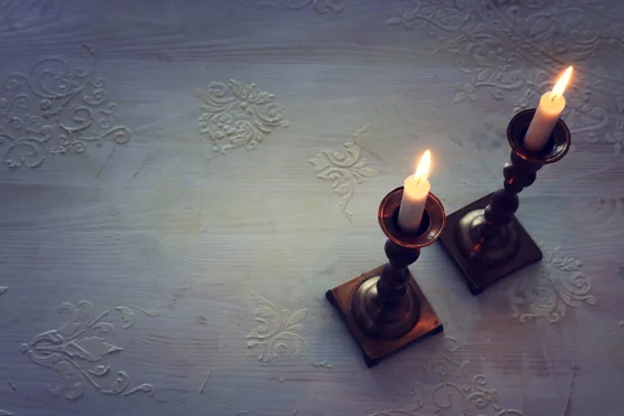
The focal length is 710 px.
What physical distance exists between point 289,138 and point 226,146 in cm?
11

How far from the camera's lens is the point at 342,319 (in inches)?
44.3

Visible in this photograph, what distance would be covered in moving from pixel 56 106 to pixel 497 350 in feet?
2.81

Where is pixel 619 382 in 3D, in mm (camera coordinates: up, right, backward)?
(-269, 473, -1090)

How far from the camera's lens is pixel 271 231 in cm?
118

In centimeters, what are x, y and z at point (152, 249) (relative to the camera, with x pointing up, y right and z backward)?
(-7, -26, -116)

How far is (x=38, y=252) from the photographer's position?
1.15m

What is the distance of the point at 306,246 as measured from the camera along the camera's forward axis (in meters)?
1.18

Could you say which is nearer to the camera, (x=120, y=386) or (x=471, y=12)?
(x=120, y=386)

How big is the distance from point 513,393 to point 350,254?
1.09 ft

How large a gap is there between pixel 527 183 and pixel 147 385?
645 millimetres

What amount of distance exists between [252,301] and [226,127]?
320 mm

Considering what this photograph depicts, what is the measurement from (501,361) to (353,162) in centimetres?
41

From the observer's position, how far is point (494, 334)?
3.67 feet

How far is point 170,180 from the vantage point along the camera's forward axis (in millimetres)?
1214

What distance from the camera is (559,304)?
1138 millimetres

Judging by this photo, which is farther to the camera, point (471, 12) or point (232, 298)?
point (471, 12)

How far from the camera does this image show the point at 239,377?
1089 millimetres

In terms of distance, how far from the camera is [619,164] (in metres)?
1.23

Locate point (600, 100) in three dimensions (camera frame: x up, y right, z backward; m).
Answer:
(0.19, 0.52, -1.28)

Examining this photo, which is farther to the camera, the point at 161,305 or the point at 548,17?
the point at 548,17
